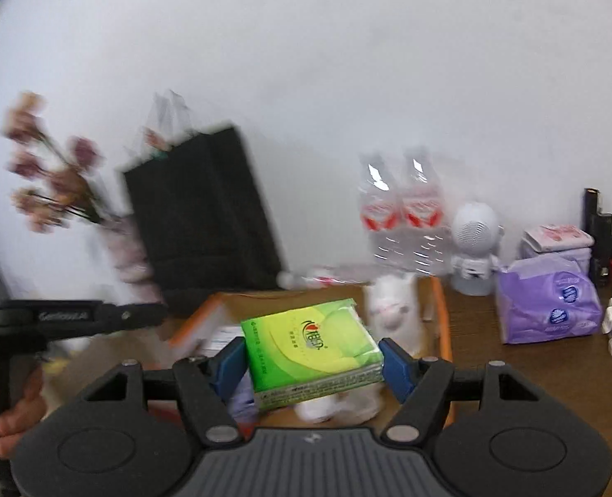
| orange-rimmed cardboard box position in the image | (442, 304) |
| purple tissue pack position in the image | (549, 304) |
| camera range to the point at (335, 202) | 50.5 centimeters |
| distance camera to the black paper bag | 45.9 centimeters |
